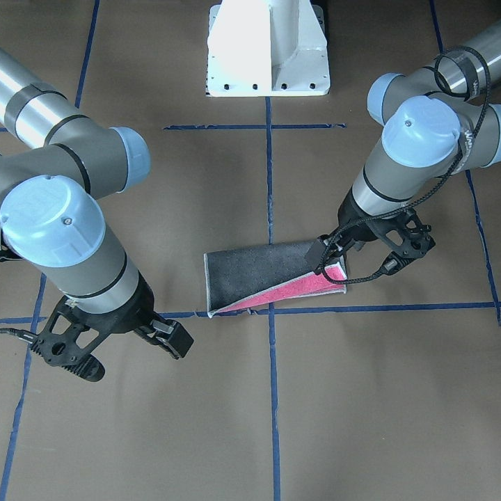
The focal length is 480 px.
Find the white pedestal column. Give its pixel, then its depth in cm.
(256, 47), 100.5 cm
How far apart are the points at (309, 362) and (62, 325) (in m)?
0.42
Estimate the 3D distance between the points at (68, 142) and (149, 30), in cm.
67.1
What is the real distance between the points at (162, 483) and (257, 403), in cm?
18.0
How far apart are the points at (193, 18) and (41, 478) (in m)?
0.98
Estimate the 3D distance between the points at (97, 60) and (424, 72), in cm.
74.1
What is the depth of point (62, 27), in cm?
108.1
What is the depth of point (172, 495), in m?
0.71
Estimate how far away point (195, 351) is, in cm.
80.6
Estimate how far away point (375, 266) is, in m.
0.88
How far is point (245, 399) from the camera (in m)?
0.78
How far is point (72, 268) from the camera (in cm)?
44.1
